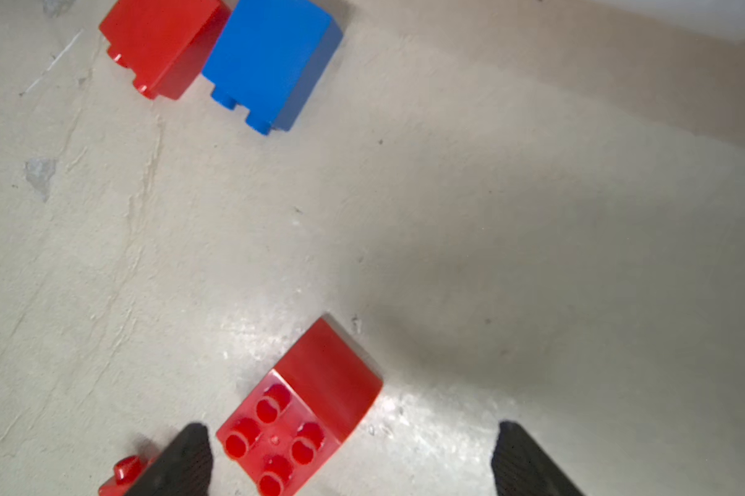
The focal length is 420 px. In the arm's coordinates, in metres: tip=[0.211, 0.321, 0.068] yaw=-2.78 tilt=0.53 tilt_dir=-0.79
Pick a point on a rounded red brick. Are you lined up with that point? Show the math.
Rounded red brick: at (299, 414)
Spot straight below the gripper: (384, 367)
Offset right in the picture ≈ -0.025 m
Offset up in the picture ≈ -0.011 m
Picture right, in the arm's axes = (cos(yaw), sin(yaw)) = (cos(-2.78), sin(-2.78)) = (-0.935, -0.354)
Picture up, in the arm's axes = (-sin(yaw), cos(yaw)) = (0.354, -0.935)
Move = offset right · picture right + offset up · picture up = -0.025 · (-0.935, -0.354) + (-0.011) · (0.354, -0.935) = (0.019, 0.019) m
Target = tip + move = (0.211, 0.321) + (0.019, 0.019) = (0.230, 0.340) m
Length of the move = √(0.019² + 0.019²) = 0.027 m
Lined up (within 0.02 m)? 0.027 ≥ 0.02, so no
